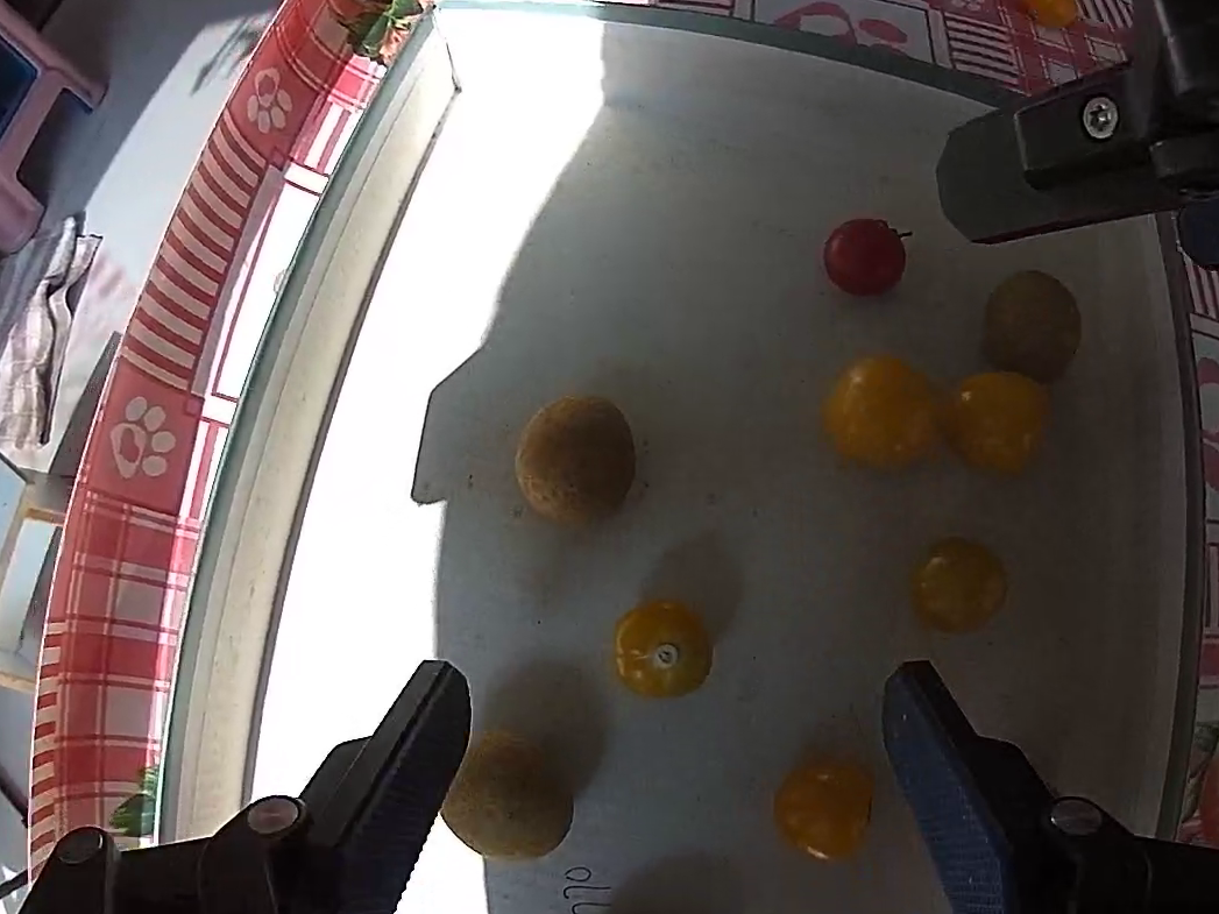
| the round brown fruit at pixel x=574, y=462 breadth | 2.4 centimetres |
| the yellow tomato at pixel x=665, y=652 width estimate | 1.8 centimetres |
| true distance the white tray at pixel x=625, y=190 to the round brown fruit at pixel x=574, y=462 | 8.3 centimetres |
